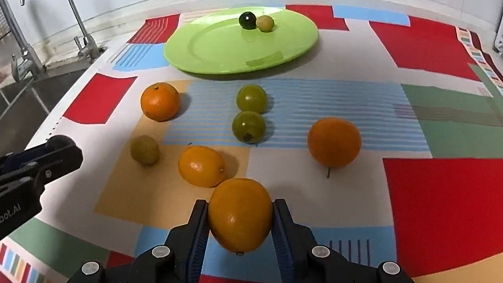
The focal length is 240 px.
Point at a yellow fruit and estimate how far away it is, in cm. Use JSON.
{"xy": [200, 164], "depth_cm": 16.6}
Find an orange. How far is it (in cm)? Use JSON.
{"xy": [239, 205], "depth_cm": 10.3}
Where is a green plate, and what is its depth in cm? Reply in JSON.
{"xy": [213, 44], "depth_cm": 33.0}
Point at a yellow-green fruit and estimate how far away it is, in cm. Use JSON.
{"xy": [144, 148], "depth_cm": 19.2}
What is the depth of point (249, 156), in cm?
19.5
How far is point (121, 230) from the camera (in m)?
0.164
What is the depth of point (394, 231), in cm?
13.4
